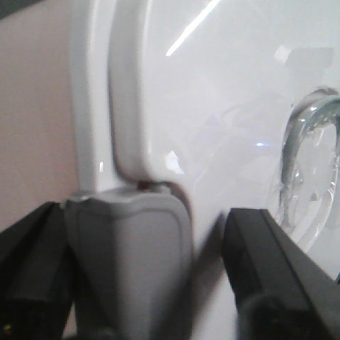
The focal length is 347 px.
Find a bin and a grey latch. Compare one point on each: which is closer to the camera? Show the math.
Bin: pixel (216, 106), depth ≈ 11.0 cm
Grey latch: pixel (127, 262), depth ≈ 8.3 cm
Depths: 8.3 < 11.0
Closer: grey latch
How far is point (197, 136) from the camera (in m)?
0.10
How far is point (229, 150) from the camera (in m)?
0.12
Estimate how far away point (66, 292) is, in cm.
8.7
